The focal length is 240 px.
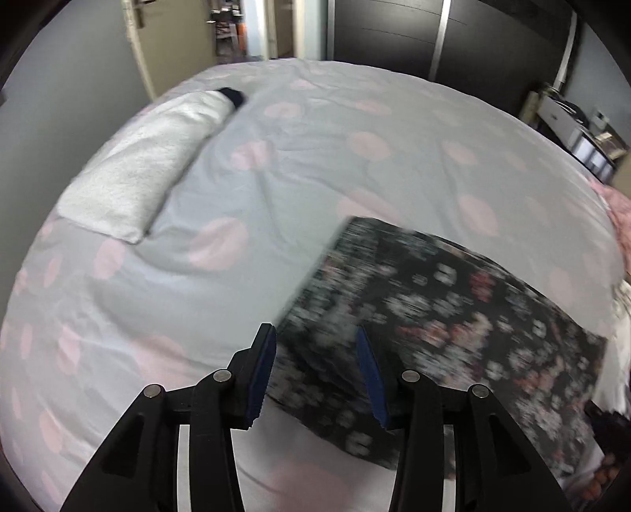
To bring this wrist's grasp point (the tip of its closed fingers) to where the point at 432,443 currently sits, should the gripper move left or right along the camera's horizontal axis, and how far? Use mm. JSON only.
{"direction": "right", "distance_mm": 33}

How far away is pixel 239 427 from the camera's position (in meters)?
0.066

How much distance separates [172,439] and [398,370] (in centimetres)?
8.9

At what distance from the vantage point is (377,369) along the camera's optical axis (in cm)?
8.7

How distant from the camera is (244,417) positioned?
0.215 ft

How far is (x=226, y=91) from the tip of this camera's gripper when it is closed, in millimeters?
445

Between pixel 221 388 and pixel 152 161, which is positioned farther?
pixel 152 161

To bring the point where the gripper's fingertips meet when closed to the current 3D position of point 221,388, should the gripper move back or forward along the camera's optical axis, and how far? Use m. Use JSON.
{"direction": "back", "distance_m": 0.058}

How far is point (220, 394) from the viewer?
0.071 metres

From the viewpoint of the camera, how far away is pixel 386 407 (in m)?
0.070

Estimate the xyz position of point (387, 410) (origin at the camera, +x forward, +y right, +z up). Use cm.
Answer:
(6.9, 2.4, -4.8)

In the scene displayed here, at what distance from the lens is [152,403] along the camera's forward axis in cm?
6.1

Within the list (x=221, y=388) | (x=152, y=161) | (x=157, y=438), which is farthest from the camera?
(x=152, y=161)

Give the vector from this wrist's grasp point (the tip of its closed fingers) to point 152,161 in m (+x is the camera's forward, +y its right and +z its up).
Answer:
(0.129, -0.229, 0.183)

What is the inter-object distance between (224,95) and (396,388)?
0.467 m

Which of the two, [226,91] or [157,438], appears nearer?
[157,438]

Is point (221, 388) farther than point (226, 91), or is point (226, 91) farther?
point (226, 91)

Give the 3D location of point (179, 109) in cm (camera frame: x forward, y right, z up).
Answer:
(30.2, -23.3, 27.0)

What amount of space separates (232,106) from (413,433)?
457 mm

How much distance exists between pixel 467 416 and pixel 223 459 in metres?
0.078

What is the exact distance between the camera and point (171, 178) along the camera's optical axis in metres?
0.273

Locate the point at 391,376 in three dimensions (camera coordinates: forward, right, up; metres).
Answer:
(0.082, 0.029, -0.042)

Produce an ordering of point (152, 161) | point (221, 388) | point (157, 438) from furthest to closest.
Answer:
1. point (152, 161)
2. point (221, 388)
3. point (157, 438)

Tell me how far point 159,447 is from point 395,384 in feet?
0.274

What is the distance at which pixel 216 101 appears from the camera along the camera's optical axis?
308 mm

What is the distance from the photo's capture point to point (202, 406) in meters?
0.063
